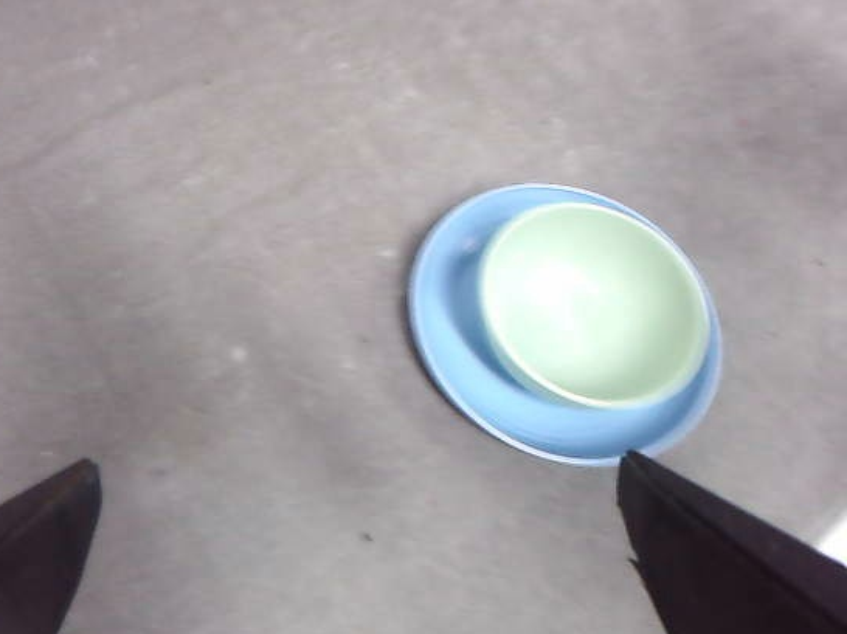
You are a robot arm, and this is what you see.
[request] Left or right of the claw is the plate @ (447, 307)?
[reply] right
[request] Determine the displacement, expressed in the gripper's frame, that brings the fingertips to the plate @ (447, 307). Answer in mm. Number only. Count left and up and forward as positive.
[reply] -56, -94, 333
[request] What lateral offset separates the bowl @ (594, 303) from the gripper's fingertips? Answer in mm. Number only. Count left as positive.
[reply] -159
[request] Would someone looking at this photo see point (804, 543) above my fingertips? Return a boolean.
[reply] False
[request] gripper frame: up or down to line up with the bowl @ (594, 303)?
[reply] down
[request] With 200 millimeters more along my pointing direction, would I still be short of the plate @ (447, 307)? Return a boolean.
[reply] True
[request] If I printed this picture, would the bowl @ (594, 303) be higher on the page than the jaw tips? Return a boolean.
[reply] True
